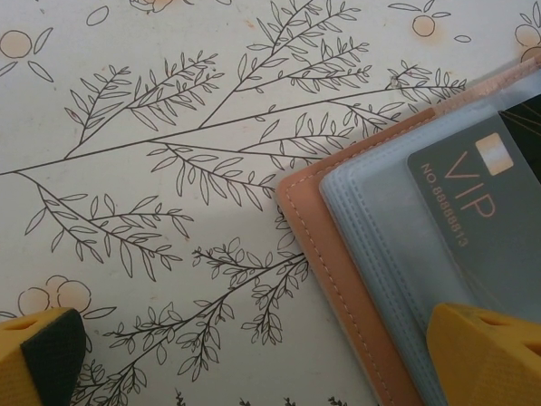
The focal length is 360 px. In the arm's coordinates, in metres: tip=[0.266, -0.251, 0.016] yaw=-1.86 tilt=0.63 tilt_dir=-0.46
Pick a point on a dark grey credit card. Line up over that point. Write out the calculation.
Dark grey credit card: pixel (478, 218)
Going straight down, the gripper lands at: (250, 318)
Error right in the picture ≈ 0.064 m
Error up in the picture ≈ 0.026 m
Picture right, in the arm's axes = (cos(yaw), sin(yaw)) = (cos(-1.86), sin(-1.86)) = (-0.285, -0.958)
Picture up, in the arm's axes = (-sin(yaw), cos(yaw)) = (0.958, -0.285)
Move = error right · picture right + error up · picture up = 0.064 · (-0.285, -0.958) + 0.026 · (0.958, -0.285) = (0.007, -0.069) m
New position = tip + move = (0.266, -0.251) + (0.007, -0.069) = (0.273, -0.320) m
Length of the move = √(0.007² + (-0.069)²) = 0.069 m
Lined up already (within 0.02 m)? 0.069 ≥ 0.02, so no
